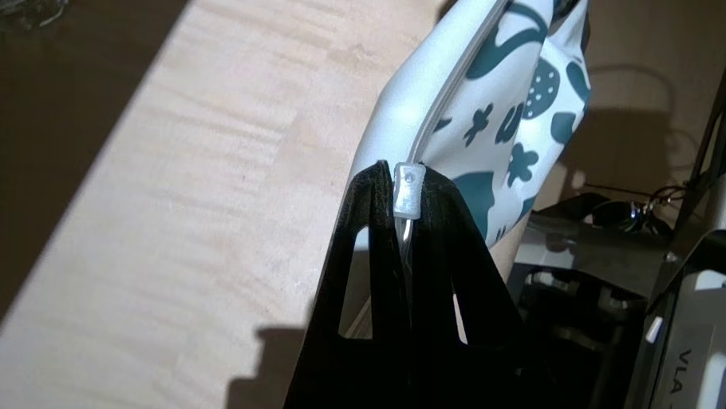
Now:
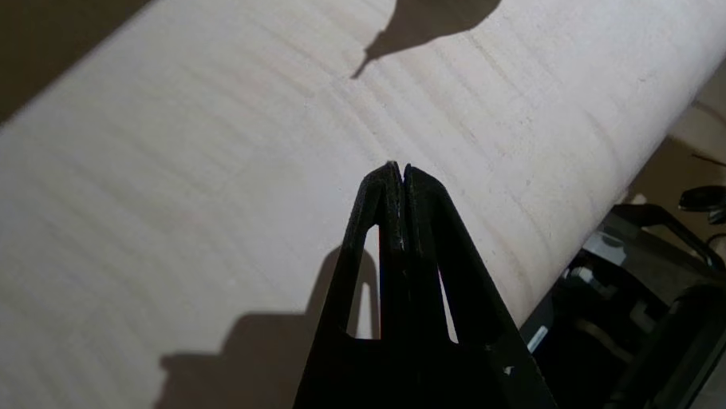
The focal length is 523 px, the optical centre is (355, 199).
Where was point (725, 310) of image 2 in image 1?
[646, 354]
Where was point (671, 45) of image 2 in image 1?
hidden
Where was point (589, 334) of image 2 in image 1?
[564, 342]
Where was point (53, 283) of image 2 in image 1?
out of view
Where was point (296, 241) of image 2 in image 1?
out of view
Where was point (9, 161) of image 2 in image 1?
out of view
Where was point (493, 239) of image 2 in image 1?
out of view
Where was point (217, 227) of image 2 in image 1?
out of view
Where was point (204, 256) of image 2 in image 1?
out of view
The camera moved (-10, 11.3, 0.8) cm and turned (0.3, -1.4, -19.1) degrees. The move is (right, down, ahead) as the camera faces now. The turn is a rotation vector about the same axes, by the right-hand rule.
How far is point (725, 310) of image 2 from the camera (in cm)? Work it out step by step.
Match in image 1: (646, 354)
Lens distortion: small
Without the rotation = (646, 354) rotated by (-0.3, 1.4, 19.1) degrees = (595, 449)
Shift in y = 449 − 310 = 139 px
Pixels from centre = 449 − 199 = 250 px
Depth = (focal length × move down − pixels from centre × move ahead) / shift = (523 × 11.3 − 250 × 0.8) / 139 = (5909.9 − 200) / 139 = 5709.9 / 139 = 41.1 cm
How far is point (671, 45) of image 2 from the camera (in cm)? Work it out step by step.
Match in image 1: hidden, so can't triangulate
Depth ≈ 24.8 cm
